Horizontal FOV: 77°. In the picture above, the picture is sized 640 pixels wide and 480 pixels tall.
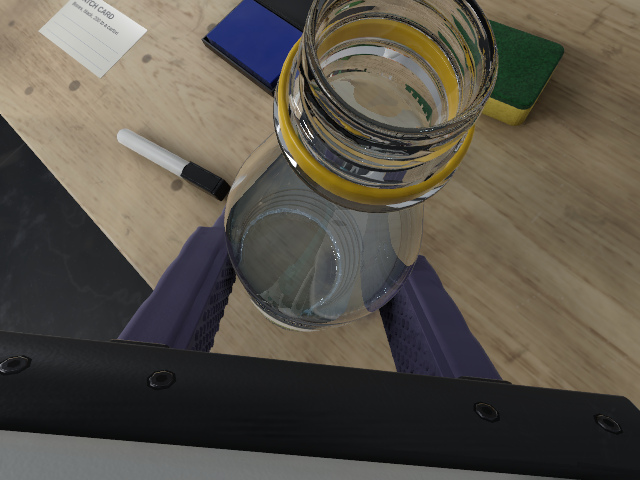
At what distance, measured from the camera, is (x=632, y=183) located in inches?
12.31

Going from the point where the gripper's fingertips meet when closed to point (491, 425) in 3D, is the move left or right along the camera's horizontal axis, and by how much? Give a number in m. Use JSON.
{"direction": "right", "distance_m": 0.036}

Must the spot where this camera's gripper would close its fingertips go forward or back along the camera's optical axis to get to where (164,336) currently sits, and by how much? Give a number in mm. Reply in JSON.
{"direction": "back", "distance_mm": 114}

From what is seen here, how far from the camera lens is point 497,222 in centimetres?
32.1

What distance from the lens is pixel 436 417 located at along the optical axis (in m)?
0.070

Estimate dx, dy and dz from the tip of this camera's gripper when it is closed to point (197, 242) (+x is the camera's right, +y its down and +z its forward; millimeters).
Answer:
(-39, 7, -65)

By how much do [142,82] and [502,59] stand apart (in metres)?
0.355

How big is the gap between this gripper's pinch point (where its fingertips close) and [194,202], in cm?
20.2

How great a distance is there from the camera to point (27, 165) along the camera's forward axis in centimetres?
159.7

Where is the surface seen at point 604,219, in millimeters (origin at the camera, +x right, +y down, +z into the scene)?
(219, -16, 308)

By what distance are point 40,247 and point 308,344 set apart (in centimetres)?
154.1

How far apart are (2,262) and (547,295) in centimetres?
179.1

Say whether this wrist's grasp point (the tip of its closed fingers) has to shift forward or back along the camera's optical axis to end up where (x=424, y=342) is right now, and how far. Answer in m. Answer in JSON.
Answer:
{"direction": "back", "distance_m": 0.096}

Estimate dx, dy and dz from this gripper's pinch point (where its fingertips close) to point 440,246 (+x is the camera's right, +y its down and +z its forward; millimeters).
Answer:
(103, 12, 115)

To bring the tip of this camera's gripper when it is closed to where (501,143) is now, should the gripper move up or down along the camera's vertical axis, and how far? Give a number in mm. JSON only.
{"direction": "up", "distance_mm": 76}

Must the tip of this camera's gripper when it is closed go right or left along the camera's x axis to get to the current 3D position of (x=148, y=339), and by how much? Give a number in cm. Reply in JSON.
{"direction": "left", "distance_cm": 3.4}

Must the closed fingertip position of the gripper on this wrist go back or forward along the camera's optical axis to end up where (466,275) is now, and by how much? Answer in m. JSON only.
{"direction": "forward", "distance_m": 0.105}

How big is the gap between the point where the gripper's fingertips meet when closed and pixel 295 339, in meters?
0.143

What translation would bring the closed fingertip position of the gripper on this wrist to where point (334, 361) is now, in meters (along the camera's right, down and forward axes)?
(0.017, 0.101, 0.103)

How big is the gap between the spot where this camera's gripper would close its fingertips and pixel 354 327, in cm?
13.6
